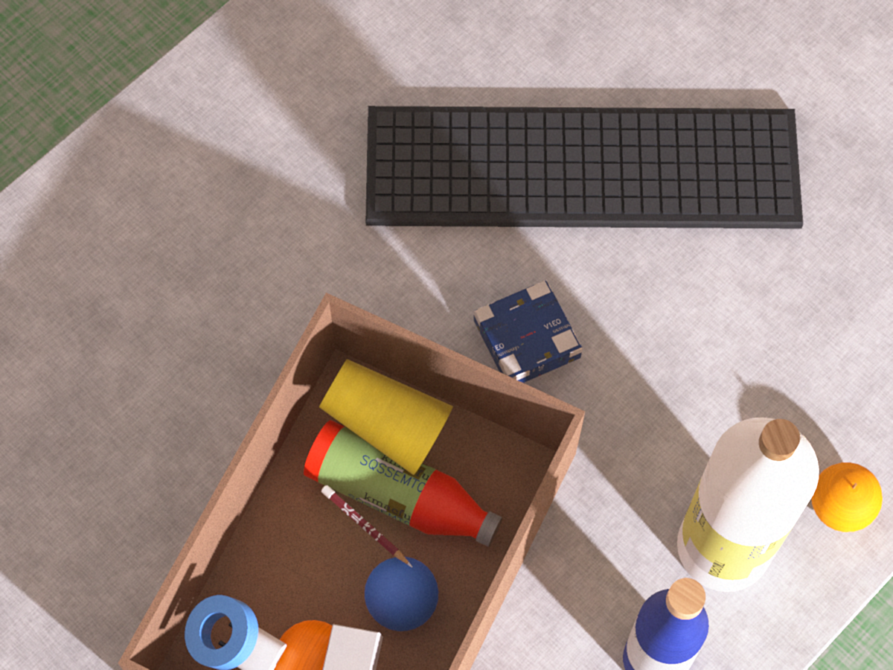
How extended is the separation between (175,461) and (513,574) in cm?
34.0

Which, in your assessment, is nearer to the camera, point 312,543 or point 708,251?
point 312,543

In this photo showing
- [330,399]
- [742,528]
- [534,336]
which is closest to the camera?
[742,528]

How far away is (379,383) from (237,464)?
0.15 m

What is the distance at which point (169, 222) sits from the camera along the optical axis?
1885mm

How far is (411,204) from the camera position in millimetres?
1879

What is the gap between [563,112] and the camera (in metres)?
1.92

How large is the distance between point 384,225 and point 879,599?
90.4 centimetres

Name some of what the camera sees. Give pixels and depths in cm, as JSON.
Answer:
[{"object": "bottle", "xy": [668, 629], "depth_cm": 155.6}, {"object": "cup", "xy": [386, 413], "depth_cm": 168.1}]

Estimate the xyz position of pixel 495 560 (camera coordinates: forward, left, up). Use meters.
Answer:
(1.754, -0.045, -0.209)

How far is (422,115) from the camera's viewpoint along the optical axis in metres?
1.91

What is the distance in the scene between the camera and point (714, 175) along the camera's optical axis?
1889mm

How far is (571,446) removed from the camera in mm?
1706

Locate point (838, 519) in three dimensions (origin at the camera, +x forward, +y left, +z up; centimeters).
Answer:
(172.8, -35.8, -16.8)

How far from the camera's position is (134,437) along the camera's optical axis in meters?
1.80

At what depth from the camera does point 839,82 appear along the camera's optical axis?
6.395ft

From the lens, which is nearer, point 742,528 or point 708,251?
point 742,528

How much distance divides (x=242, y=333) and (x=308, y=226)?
0.426 ft
